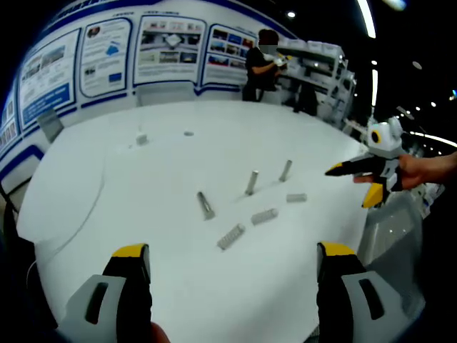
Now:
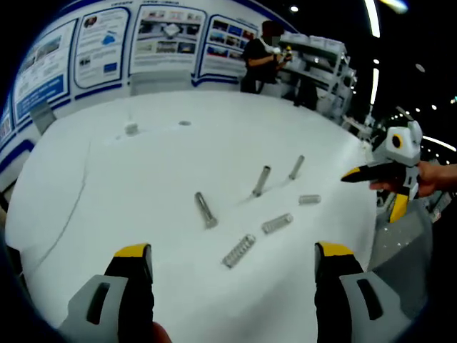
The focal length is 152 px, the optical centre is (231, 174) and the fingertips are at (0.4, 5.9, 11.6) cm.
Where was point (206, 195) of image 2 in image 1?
[206, 194]
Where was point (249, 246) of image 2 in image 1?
[240, 233]
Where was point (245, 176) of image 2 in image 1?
[240, 178]
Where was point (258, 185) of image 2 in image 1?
[249, 186]
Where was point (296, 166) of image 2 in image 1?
[285, 170]
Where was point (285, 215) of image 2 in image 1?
[271, 210]
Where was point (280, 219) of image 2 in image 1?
[266, 213]
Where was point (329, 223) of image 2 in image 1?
[315, 217]
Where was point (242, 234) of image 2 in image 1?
[234, 224]
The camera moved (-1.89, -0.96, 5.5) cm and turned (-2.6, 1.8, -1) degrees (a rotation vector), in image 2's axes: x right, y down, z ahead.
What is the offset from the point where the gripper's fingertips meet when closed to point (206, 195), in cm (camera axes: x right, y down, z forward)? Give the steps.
Match in image 1: (206, 194)
Lens distortion: small
With the camera's turn undone = (206, 194) rotated by (2.6, -1.8, 1) degrees = (201, 187)
Parallax in y = 187 - 195 = -8 px, too small to triangulate
Depth by eye ≈ 24.2 cm
Right of the camera = (x - centre x) · depth / focal length = (206 - 231) · 24.2 / 152 = -4.0 cm
Down from the camera = (y - centre y) · depth / focal length = (195 - 174) · 24.2 / 152 = 3.3 cm
From the fingertips = (right, down, depth) - fingertips = (-4.0, 3.3, 24.2) - (0.4, 5.9, 11.6) = (-4.4, -2.6, 12.6) cm
Between the fingers? no
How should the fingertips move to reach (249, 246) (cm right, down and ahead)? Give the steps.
Match in image 1: (240, 233)
Lens distortion: too large to triangulate
Depth by eye ≈ 18.5 cm
Right of the camera ≈ 2.5 cm
Down from the camera ≈ 9.5 cm
From the fingertips = (right, down, depth) - fingertips = (2.5, 9.5, 18.5) - (0.4, 5.9, 11.6) = (2.1, 3.6, 6.9) cm
Between the fingers? no
